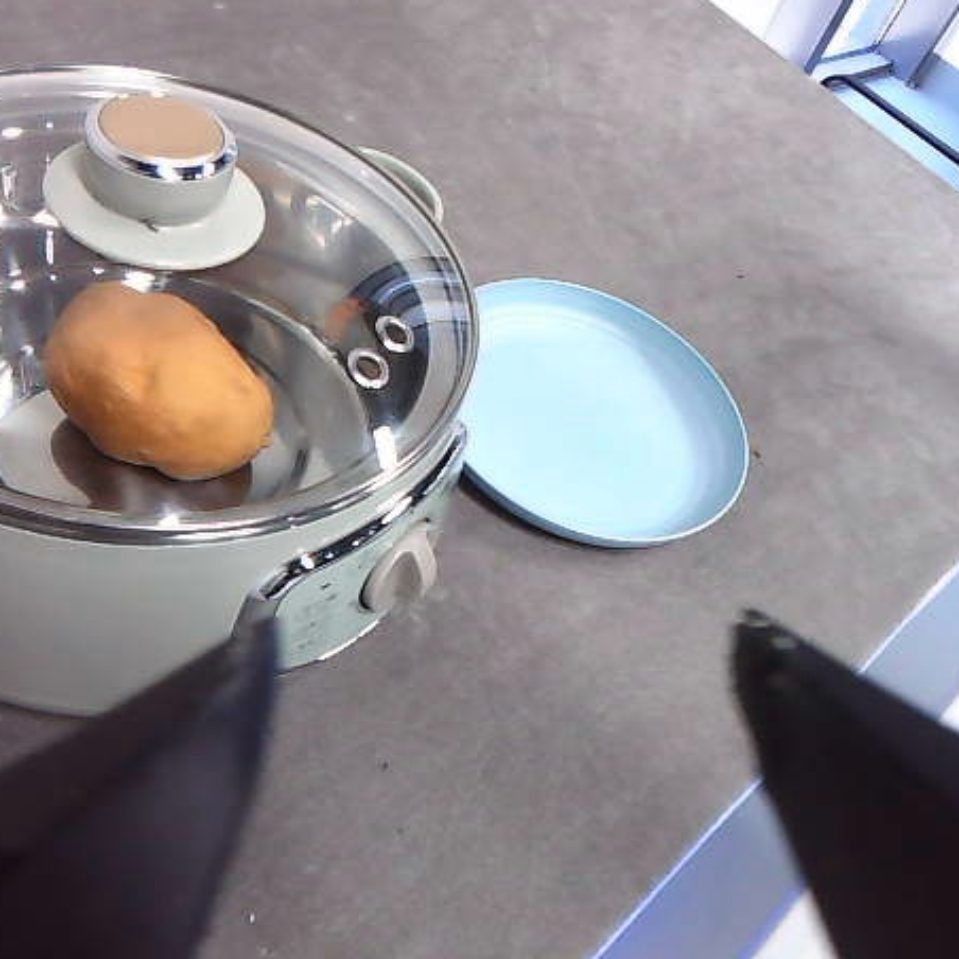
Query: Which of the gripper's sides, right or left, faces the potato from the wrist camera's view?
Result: left
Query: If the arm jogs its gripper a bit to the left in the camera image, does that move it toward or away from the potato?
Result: toward
